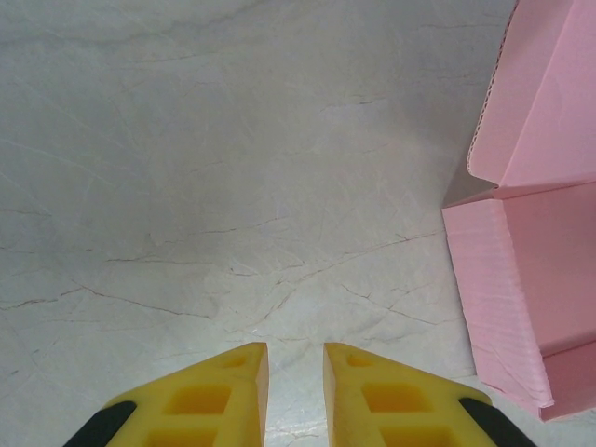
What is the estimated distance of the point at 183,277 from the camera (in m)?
0.18

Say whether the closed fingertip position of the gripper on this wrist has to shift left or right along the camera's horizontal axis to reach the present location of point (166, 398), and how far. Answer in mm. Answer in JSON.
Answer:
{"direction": "left", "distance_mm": 23}

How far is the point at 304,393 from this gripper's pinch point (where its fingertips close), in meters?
0.11

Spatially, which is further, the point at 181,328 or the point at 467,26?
the point at 467,26

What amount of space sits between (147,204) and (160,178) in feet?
0.05

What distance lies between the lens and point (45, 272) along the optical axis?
16.5 cm

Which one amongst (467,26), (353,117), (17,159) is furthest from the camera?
(467,26)

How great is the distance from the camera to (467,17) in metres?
0.22

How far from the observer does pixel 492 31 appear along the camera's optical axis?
22.6cm

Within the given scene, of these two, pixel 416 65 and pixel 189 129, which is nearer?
pixel 189 129

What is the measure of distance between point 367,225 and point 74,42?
172mm

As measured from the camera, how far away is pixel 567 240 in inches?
8.97

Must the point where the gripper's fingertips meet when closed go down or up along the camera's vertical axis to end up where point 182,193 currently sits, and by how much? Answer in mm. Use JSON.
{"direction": "up", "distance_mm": 51}

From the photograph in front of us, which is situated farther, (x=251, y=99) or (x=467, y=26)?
(x=467, y=26)

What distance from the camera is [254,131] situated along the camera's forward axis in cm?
19.0

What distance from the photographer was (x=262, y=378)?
0.263ft

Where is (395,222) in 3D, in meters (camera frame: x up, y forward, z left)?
(0.001, 0.204, -0.057)

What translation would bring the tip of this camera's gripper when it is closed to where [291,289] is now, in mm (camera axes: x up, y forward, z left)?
(2, 97, 2)

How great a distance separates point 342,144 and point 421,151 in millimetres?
48

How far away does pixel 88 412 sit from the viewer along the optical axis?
0.543 feet

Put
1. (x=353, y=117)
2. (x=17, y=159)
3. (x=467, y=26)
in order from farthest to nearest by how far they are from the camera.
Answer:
(x=467, y=26)
(x=353, y=117)
(x=17, y=159)

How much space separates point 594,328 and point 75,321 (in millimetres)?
297

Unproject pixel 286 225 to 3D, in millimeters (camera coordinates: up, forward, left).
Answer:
(-1, 191, 3)

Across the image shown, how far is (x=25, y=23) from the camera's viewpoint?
16.9 cm

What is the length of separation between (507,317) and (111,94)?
22.0 centimetres

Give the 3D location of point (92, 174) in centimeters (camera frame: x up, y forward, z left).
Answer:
(2.4, 17.1, 9.4)

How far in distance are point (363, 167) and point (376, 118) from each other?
0.03m
